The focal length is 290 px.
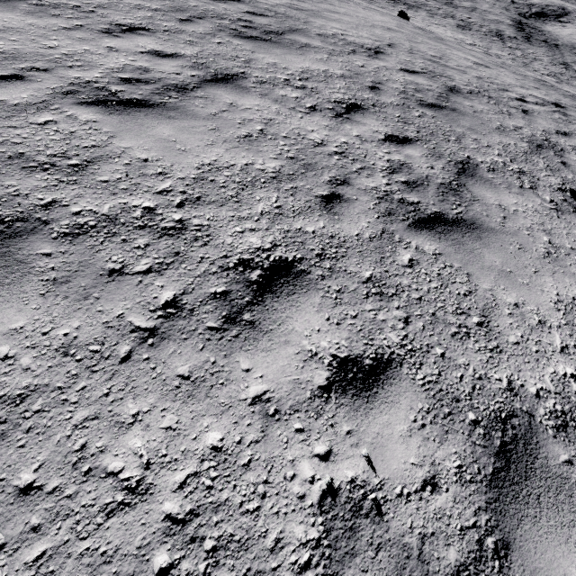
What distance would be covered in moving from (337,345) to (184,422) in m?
1.18

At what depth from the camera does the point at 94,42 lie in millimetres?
4508

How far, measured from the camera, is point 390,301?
103 inches

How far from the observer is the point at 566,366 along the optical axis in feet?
8.58

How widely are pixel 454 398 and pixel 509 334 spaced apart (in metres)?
1.04

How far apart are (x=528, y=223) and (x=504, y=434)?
3233 mm

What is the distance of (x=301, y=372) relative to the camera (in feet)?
6.70

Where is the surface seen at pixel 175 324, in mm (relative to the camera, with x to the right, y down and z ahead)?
(-796, 259, 2047)

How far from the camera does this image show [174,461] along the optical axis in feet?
5.21

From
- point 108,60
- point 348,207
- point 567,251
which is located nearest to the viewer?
point 348,207

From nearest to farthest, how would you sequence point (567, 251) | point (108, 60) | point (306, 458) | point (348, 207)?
point (306, 458) < point (348, 207) < point (567, 251) < point (108, 60)

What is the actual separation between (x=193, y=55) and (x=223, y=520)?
6.42 metres

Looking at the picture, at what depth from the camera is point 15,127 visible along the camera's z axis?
9.57ft

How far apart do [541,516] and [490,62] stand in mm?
16839

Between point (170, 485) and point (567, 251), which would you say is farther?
point (567, 251)

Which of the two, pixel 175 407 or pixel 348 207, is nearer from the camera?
pixel 175 407

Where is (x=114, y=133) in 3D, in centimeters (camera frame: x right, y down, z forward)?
(-191, -171, 318)

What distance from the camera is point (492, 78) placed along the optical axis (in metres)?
9.32

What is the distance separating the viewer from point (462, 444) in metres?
1.99

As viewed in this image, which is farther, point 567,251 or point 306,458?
point 567,251

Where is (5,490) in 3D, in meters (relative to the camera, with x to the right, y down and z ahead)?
(-1.37, 0.98, 1.39)

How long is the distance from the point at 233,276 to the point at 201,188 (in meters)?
1.16

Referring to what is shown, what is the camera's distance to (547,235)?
391cm
